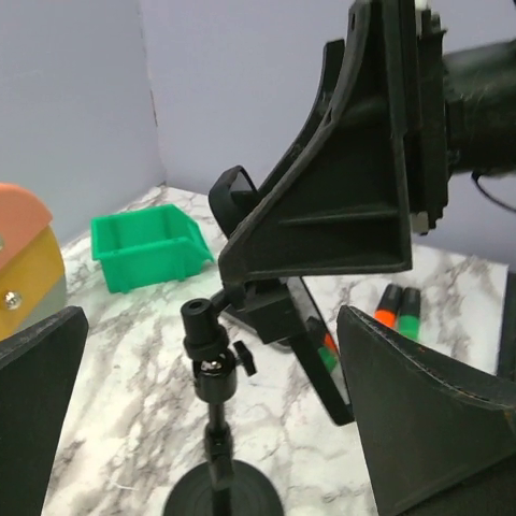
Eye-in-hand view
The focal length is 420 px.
Question: Laying a cloth over one half of the frame, right or left, which half leaves the marble at (x=132, y=432) uncovered?
Answer: right

Question: Suppose the robot wants the marble at (x=132, y=432) dead centre in its view. Should it rotate the camera right or left?
Answer: left

